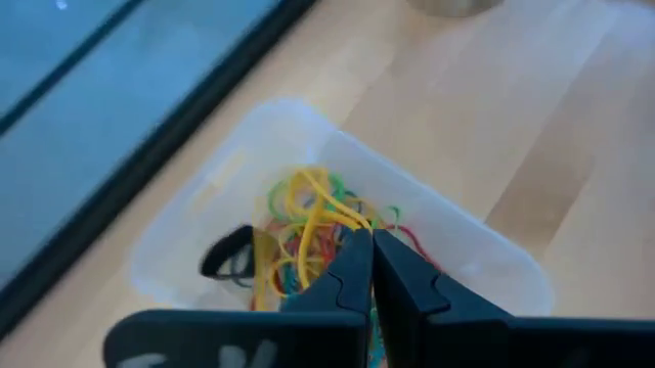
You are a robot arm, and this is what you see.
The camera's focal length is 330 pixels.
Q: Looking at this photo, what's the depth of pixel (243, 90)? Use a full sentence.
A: From where the picture was taken, pixel (243, 90) is about 30.1 cm away.
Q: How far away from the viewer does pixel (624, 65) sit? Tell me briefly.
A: Pixel (624, 65) sits 28.8 cm from the camera.
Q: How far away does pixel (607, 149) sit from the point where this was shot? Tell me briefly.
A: Pixel (607, 149) has a depth from the camera of 26.7 cm.
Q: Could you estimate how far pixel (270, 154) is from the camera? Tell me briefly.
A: The picture puts pixel (270, 154) at a depth of 28.1 cm.
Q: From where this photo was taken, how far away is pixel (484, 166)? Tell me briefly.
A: Looking through the camera, pixel (484, 166) is about 26.8 cm away.
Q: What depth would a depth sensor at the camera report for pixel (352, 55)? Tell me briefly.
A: Pixel (352, 55) sits 30.6 cm from the camera.
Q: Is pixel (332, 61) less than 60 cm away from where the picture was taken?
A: yes
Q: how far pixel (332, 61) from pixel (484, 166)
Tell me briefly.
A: As the crow flies, pixel (332, 61) to pixel (484, 166) is 16.2 cm.
